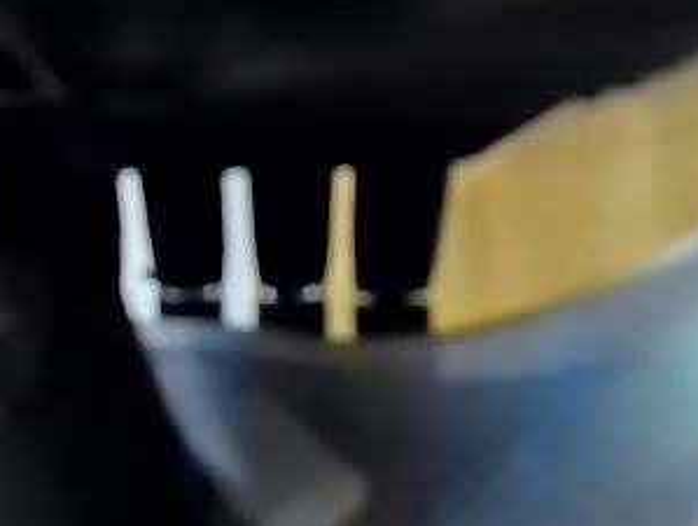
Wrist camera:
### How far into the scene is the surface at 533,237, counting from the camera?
20.2cm

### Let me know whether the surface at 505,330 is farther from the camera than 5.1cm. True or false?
true

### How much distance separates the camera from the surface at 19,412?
5.8cm

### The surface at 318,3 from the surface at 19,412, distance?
4.1cm

